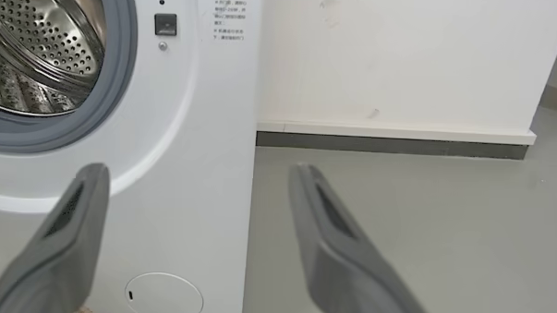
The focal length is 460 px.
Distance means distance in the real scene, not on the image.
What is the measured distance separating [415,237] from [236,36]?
657mm

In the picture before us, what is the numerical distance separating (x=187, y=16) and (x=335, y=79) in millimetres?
690

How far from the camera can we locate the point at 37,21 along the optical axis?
2.600 ft

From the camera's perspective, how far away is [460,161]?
1.21 m

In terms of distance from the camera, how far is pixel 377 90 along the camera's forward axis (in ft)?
3.66

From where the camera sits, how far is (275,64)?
1.06 metres

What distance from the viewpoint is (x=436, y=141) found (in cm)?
119.1

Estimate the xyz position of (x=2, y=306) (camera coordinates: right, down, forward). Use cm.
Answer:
(-4.5, 2.5, 6.8)

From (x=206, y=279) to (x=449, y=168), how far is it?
76.4 cm

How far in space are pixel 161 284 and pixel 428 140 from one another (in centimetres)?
80.0

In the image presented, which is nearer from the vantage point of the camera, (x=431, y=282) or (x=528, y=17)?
(x=431, y=282)

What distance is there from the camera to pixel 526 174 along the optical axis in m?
1.19

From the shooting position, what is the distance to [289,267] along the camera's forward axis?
2.775 ft

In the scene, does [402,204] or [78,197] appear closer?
[78,197]

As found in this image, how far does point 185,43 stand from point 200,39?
27mm

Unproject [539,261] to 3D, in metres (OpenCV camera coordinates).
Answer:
(0.471, 0.193, 0.929)

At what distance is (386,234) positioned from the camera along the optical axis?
3.111ft

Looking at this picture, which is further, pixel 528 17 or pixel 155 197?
pixel 528 17

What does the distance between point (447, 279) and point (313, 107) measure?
1.559ft

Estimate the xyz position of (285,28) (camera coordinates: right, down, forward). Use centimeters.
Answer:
(1.2, -28.4, 102.4)

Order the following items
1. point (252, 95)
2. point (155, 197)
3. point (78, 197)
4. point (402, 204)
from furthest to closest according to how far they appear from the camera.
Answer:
point (402, 204) > point (155, 197) > point (252, 95) > point (78, 197)

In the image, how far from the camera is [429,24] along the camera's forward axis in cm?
104.4

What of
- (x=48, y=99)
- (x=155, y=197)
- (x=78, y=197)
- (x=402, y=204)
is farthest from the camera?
(x=402, y=204)
